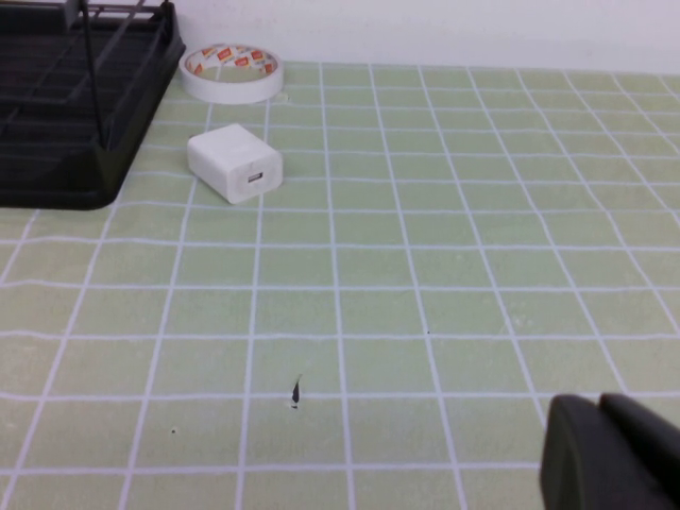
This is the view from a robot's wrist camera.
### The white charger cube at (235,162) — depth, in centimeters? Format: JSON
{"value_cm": 43.7}

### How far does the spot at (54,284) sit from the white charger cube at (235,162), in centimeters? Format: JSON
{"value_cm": 13.9}

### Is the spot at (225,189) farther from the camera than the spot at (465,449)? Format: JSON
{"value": true}

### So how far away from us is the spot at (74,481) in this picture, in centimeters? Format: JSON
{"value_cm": 28.4}

